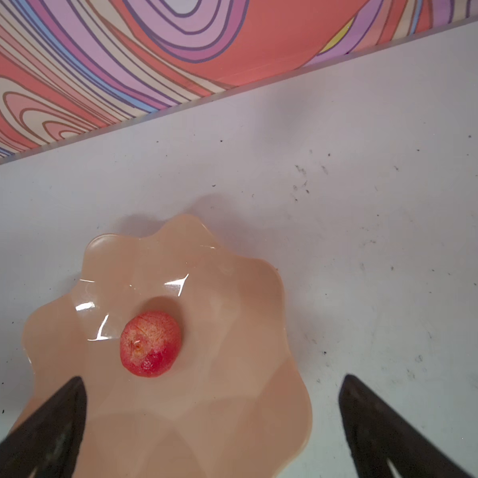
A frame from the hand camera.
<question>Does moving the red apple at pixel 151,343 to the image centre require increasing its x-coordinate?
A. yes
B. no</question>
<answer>A</answer>
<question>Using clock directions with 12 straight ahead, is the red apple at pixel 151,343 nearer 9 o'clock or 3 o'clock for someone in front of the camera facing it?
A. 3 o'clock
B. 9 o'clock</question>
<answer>A</answer>
